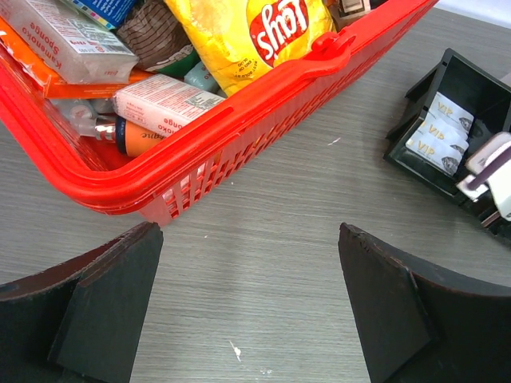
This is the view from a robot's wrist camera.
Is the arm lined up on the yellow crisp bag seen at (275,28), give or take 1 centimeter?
no
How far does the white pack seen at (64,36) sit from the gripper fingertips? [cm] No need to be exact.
approximately 22 centimeters
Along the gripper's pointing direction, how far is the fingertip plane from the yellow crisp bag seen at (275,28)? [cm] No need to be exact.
approximately 23 centimeters
